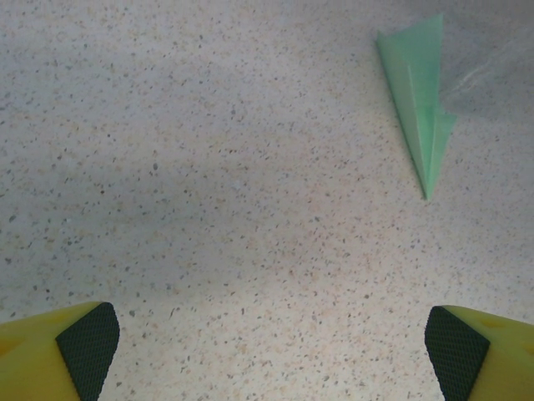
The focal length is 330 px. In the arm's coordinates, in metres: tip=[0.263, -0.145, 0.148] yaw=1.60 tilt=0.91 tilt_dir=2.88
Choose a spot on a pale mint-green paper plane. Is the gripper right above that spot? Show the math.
Pale mint-green paper plane: at (410, 52)
Where the gripper would land: (200, 326)
Offset right in the image: about 0.201 m
Offset up in the image: about 0.283 m
Image right, in the arm's axes = (cos(yaw), sin(yaw)) = (cos(1.60), sin(1.60)) = (-0.029, 1.000)
Image up, in the arm's axes = (-sin(yaw), cos(yaw)) = (-1.000, -0.029)
Move = offset right * image right + offset up * image up = 0.201 * (-0.029, 1.000) + 0.283 * (-1.000, -0.029) = (-0.289, 0.193) m
Target = tip + move = (0.263, -0.145) + (-0.289, 0.193) = (-0.026, 0.048) m
Length of the move = sqrt((-0.289)^2 + 0.193^2) = 0.348 m
Lined up (within 0.02 m)? 0.348 >= 0.02, so no
